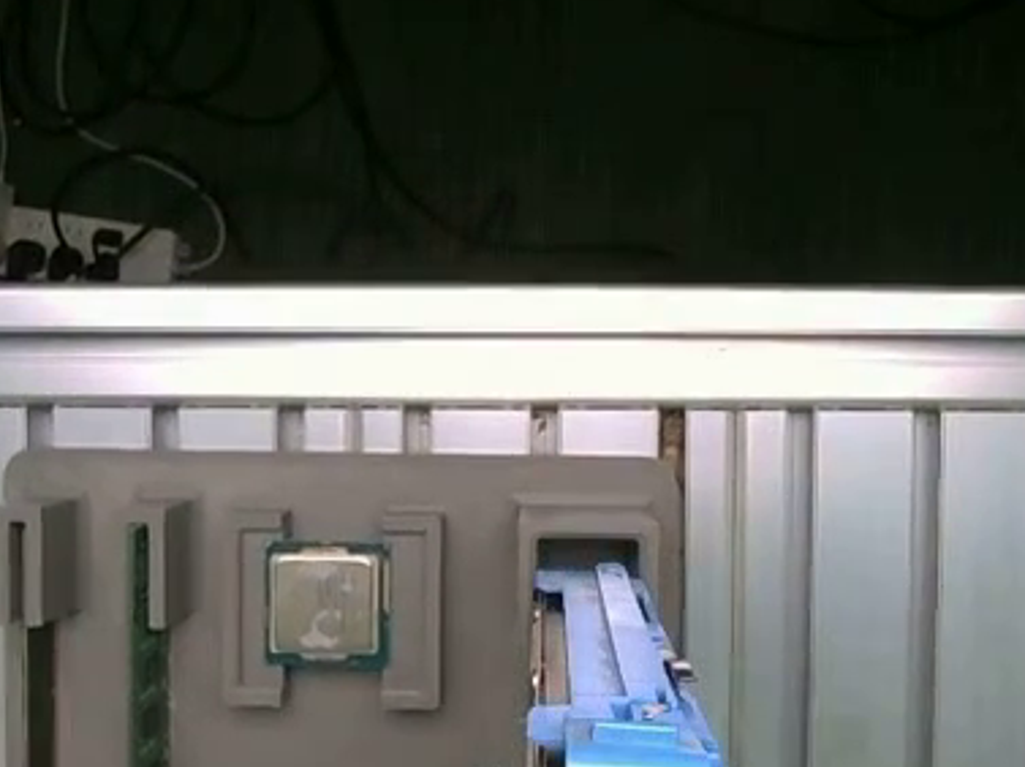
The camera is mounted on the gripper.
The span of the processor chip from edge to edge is 3 cm.
